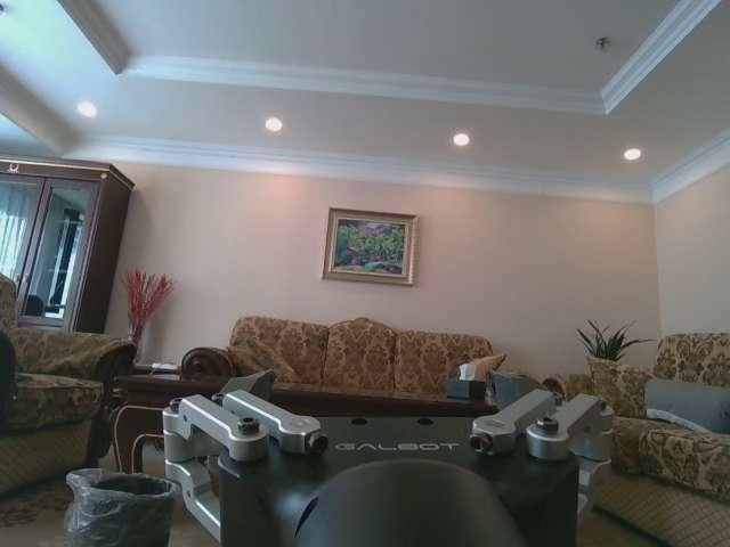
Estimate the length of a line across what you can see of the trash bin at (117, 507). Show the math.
True size ≈ 24.0 cm
Edges: (70, 507), (175, 507)
Apparent size = 175 − 70 = 105 px
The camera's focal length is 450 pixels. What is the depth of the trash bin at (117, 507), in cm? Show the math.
Depth = focal length × true size / apparent size = 450 × 24.0 / 105 = 102.9 cm
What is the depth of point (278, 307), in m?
3.787
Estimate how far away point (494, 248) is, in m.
3.928
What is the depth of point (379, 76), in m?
3.116
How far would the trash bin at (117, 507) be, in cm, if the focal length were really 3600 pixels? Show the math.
Depth = focal length × true size / apparent size = 3600 × 24.0 / 105 = 822.9 cm
